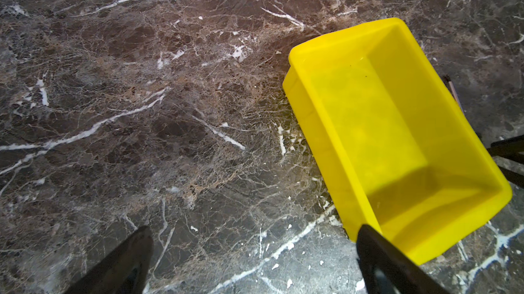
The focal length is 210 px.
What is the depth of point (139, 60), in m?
0.295
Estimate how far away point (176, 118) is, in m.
0.279
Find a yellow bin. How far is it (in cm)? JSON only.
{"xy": [413, 177], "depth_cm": 29.0}
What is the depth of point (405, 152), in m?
0.300
